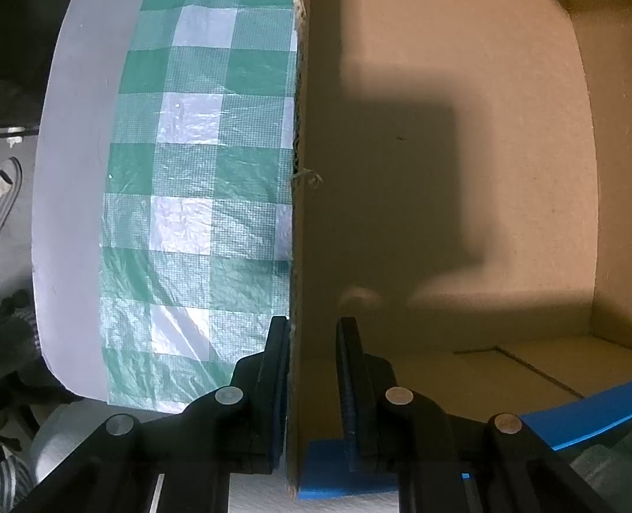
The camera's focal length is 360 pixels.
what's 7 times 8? it's 56
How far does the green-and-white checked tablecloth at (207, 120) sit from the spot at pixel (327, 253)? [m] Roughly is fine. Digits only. 0.10
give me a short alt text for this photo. a black gripper at the edge of a cardboard box beside a green and white checked covering.
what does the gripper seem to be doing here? it seems to be gripping or reaching for the edge of an open cardboard box.
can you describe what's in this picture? a black two-fingered gripper is at the edge of an open cardboard box with something blue near the bottom, next to a pale surface with a green and white checked covering.
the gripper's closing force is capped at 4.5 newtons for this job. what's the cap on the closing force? the closing force is capped at 4.5 newtons.
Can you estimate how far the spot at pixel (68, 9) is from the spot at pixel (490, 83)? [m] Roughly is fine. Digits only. 0.29
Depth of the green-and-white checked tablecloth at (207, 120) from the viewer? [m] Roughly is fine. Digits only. 0.17
